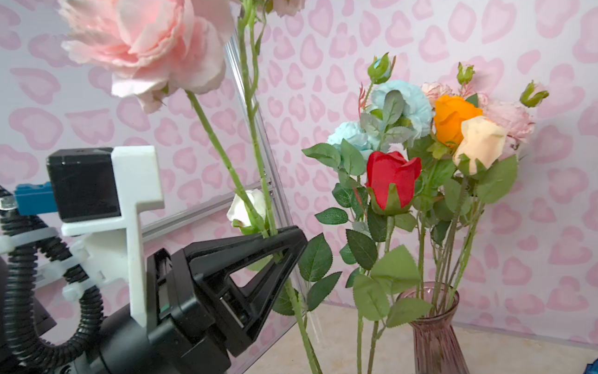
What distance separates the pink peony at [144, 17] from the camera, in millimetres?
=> The pink peony at [144, 17] sits about 167 mm away.
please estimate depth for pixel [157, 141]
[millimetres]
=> It's roughly 806 mm from the lens.
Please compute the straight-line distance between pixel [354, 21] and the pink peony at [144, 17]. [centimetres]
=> I get 63.0 cm.
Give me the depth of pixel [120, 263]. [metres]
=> The depth is 0.190 m.
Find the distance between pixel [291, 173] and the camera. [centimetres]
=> That's 96.1 cm.
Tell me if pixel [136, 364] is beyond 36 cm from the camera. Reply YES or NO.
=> NO
